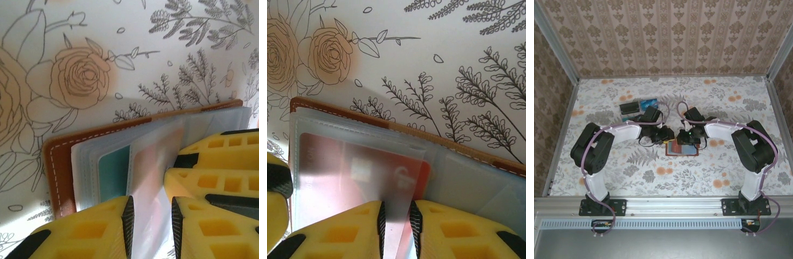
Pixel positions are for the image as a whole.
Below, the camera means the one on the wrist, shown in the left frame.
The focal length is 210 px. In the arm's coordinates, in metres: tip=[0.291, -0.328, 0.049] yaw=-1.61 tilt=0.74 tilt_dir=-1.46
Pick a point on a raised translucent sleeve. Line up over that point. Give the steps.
Raised translucent sleeve: at (155, 160)
Spot straight below the gripper: (129, 189)
Offset right in the picture ≈ 0.021 m
Offset up in the picture ≈ 0.007 m
Picture right, in the arm's axes = (cos(yaw), sin(yaw)) = (cos(-1.61), sin(-1.61)) = (-0.039, -0.999)
Picture up, in the arm's axes = (-sin(yaw), cos(yaw)) = (0.999, -0.039)
Move = offset right × picture right + offset up × picture up = 0.021 × (-0.039, -0.999) + 0.007 × (0.999, -0.039) = (0.006, -0.021) m
Goal = tip + move = (0.291, -0.328) + (0.006, -0.021) = (0.297, -0.349) m
Distance to move = √(0.006² + (-0.021)²) = 0.022 m
Lined up before the move (within 0.02 m)? 0.022 ≥ 0.02, so no
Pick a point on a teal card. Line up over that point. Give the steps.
Teal card: at (113, 174)
Spot straight below the gripper: (129, 189)
Offset right in the picture ≈ -0.005 m
Offset up in the picture ≈ 0.009 m
Picture right, in the arm's axes = (cos(yaw), sin(yaw)) = (cos(-1.61), sin(-1.61)) = (-0.039, -0.999)
Picture up, in the arm's axes = (-sin(yaw), cos(yaw)) = (0.999, -0.039)
Move = offset right × picture right + offset up × picture up = -0.005 × (-0.039, -0.999) + 0.009 × (0.999, -0.039) = (0.009, 0.005) m
Goal = tip + move = (0.291, -0.328) + (0.009, 0.005) = (0.300, -0.323) m
Distance to move = √(0.009² + 0.005²) = 0.010 m
Lined up before the move (within 0.02 m)? 0.010 < 0.02, so yes
